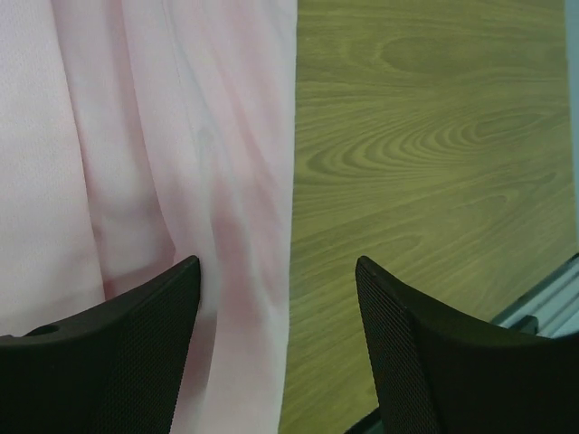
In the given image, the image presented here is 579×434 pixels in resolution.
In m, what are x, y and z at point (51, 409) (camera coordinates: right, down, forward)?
(-0.042, 0.033, 0.061)

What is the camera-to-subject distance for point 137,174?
160 millimetres

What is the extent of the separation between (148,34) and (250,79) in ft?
0.177

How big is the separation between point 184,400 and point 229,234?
3.29 inches

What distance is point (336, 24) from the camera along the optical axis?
0.761 feet

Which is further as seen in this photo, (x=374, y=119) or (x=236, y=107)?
(x=374, y=119)

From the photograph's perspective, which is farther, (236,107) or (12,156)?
(236,107)

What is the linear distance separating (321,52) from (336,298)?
161 mm

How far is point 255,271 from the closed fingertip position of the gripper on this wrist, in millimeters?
45

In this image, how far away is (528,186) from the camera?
1.325 ft

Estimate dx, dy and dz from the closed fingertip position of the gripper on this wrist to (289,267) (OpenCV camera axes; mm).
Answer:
(5, 9, 67)

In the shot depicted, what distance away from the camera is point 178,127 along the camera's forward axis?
6.35 inches

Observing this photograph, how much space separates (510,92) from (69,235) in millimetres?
423

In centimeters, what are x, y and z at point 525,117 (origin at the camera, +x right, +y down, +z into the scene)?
(26.3, -11.8, 39.5)

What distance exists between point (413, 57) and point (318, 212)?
156 millimetres

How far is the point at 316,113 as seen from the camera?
225 millimetres

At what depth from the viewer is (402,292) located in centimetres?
10.2

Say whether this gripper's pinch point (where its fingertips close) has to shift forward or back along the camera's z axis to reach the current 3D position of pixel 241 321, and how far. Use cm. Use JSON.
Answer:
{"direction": "forward", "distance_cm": 3.8}

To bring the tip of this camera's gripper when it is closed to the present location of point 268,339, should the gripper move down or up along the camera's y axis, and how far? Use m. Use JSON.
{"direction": "down", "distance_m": 0.047}

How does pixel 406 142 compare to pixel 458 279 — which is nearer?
pixel 406 142

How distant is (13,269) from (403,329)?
142 mm

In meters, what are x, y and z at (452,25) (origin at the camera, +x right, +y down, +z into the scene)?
(0.142, -0.173, 0.309)

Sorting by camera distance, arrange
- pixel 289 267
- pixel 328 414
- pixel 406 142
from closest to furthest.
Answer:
pixel 289 267, pixel 328 414, pixel 406 142

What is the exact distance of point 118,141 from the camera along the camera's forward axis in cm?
15.5

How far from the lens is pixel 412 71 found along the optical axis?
10.94 inches

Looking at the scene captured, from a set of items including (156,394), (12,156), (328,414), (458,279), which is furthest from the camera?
(458,279)

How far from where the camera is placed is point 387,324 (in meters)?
0.102
